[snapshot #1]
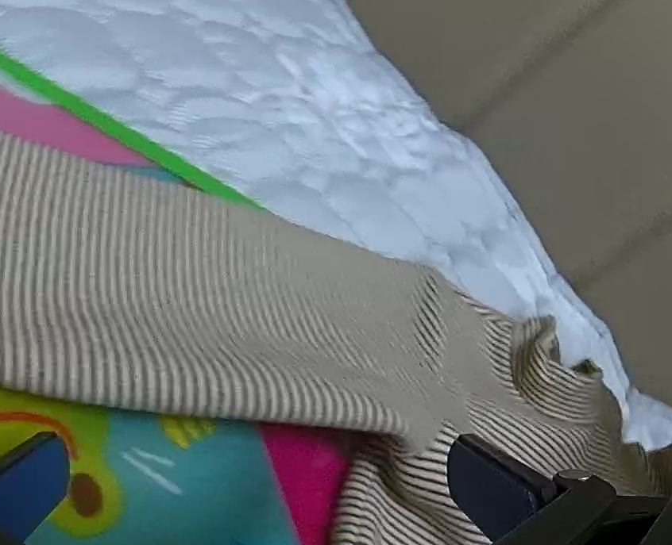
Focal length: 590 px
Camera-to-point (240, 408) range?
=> Around 18.2 centimetres
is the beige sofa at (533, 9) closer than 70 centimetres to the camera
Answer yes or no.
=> Yes
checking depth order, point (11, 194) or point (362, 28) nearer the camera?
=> Point (11, 194)
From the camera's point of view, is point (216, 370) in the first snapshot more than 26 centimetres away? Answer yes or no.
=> No
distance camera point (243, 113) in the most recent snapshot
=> Around 33.0 centimetres
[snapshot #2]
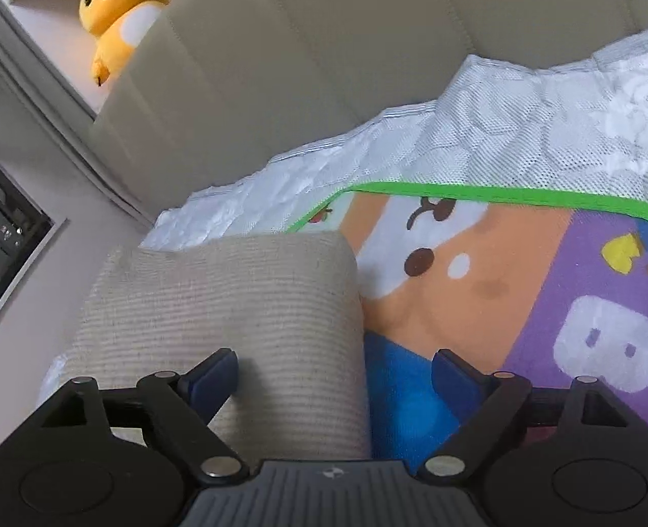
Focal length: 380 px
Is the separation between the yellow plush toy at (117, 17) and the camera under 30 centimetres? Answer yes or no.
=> No
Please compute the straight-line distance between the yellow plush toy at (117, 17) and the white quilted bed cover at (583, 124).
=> Around 102.8 centimetres
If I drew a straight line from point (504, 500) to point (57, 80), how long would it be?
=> Around 194.9 centimetres
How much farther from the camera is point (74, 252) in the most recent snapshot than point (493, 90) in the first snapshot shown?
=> 91.0 centimetres
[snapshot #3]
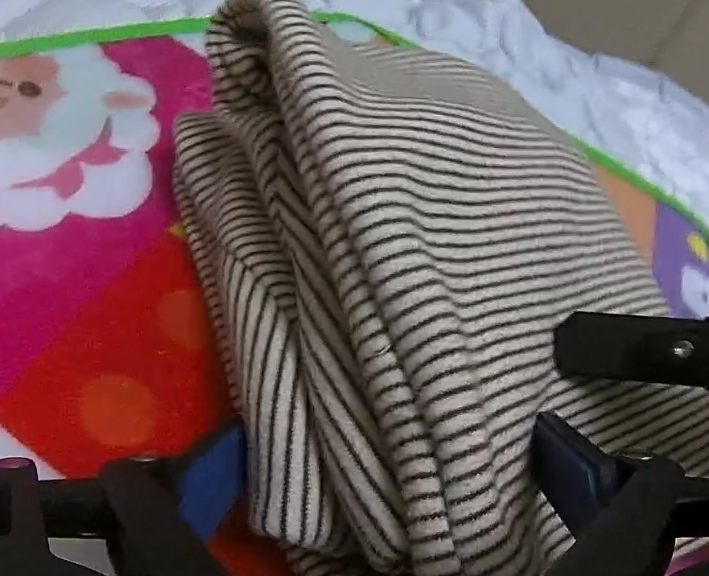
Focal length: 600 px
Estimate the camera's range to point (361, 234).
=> Around 11.9 centimetres
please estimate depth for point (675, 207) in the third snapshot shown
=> Around 33.8 centimetres
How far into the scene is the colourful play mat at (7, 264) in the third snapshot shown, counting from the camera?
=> Around 17.0 centimetres
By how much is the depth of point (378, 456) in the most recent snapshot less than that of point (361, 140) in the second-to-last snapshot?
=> 30.5 centimetres
